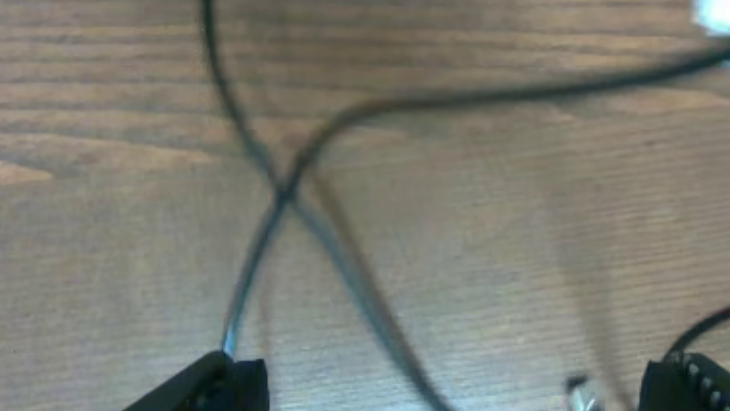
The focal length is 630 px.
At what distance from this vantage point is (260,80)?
12.16 inches

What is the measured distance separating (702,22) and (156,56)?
11.20 inches

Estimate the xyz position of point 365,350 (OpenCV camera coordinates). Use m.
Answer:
(0.001, 0.066, 0.295)

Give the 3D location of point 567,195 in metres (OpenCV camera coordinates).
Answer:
(0.102, -0.005, 0.305)

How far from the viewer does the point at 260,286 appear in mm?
297

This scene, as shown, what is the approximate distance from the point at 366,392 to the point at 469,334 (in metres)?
0.05

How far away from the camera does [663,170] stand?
0.31 meters

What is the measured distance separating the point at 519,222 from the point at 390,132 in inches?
3.05

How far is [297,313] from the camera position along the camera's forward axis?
296mm

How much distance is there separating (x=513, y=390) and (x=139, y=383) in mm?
166

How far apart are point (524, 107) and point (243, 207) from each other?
14.6 cm

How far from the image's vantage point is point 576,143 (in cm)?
30.8

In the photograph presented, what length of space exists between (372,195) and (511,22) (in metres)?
0.12

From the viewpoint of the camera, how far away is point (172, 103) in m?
0.31

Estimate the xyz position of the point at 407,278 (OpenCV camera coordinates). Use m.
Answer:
(0.021, 0.034, 0.299)

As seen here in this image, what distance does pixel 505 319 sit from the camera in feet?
0.98

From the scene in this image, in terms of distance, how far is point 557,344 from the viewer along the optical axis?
0.30 m

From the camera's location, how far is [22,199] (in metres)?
0.30
